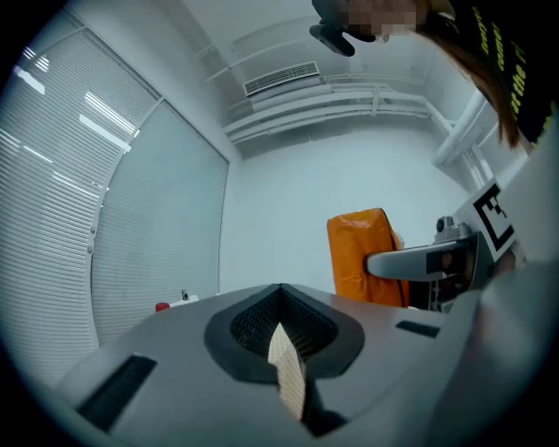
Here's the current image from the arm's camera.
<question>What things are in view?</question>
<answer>There's a grey surface with a dark recess, a pale pointed piece, an orange padded object, a black-and-white marker, white pipes, a wall vent, shutter-like panels and part of a person.</answer>
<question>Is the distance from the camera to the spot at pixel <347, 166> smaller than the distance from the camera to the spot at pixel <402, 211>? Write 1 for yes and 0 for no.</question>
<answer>0</answer>
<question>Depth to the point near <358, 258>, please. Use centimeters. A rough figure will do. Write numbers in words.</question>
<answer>Twelve centimetres</answer>
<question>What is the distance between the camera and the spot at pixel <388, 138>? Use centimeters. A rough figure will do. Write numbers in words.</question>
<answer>One hundred twenty-nine centimetres</answer>
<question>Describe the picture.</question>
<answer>A fisheye view looks up past grey gripper hardware into a white room with overhead pipes, an orange padded object and a person partly visible at the top right.</answer>
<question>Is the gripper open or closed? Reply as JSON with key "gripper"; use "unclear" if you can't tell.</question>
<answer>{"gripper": "unclear"}</answer>
